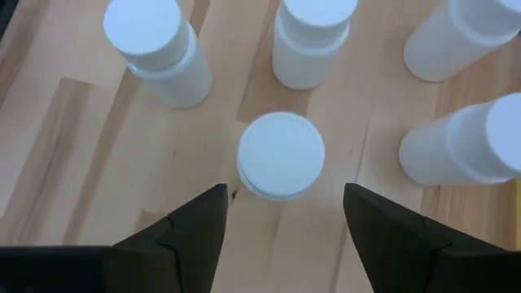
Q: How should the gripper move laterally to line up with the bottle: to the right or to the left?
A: left
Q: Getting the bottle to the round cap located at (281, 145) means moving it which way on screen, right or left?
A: right
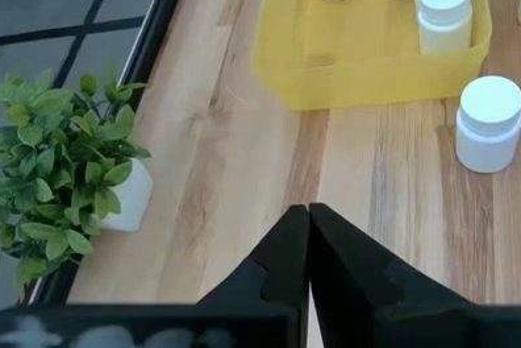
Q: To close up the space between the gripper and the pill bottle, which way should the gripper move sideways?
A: right
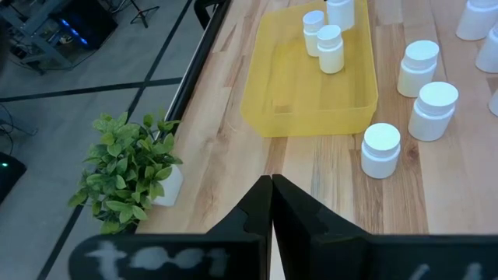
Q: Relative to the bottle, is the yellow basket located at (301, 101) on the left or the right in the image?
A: left
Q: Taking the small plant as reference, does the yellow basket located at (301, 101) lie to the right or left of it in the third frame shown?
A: right
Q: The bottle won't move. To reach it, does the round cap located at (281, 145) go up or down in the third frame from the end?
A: up
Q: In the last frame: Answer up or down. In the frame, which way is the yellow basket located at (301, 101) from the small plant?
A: up
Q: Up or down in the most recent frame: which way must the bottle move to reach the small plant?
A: down
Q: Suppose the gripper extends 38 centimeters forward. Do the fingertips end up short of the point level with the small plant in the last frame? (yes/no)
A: No
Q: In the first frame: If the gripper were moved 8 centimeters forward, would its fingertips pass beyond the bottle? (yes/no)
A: Yes
